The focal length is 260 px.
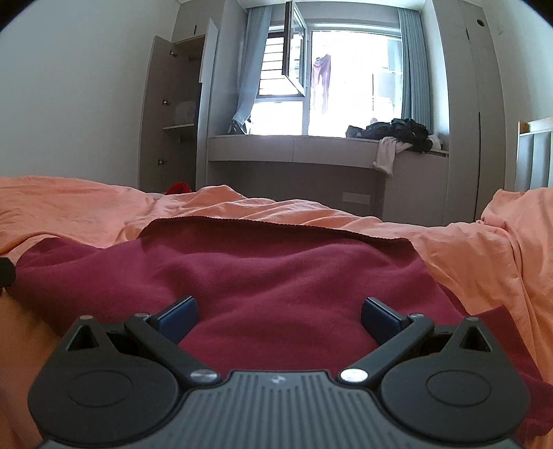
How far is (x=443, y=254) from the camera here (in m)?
0.321

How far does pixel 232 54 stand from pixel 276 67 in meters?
0.466

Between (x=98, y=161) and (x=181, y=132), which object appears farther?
(x=181, y=132)

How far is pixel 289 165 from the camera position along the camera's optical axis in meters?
2.280

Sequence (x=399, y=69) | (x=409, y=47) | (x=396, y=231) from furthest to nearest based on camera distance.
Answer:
(x=399, y=69)
(x=409, y=47)
(x=396, y=231)

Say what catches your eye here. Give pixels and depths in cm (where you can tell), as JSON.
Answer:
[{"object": "window seat", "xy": [304, 149]}, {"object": "orange bedsheet", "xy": [484, 249], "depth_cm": 31.4}, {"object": "open wardrobe", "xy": [173, 114], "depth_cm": 209.7}]

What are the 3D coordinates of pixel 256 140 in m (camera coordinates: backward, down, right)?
(-1.840, -0.771, -0.185)

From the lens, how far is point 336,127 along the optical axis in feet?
7.920

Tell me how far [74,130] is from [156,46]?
112.4cm

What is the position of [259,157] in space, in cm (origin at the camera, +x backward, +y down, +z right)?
(-186.8, -64.3, -16.1)

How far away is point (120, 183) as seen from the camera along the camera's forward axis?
1730 millimetres

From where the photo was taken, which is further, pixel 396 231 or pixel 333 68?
pixel 333 68

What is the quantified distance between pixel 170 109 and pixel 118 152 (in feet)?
2.335

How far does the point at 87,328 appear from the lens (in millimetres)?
66

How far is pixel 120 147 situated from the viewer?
164.2cm

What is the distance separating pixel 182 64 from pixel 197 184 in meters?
1.410

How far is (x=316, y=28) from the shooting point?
79.18 inches

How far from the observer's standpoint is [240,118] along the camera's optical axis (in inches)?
80.35
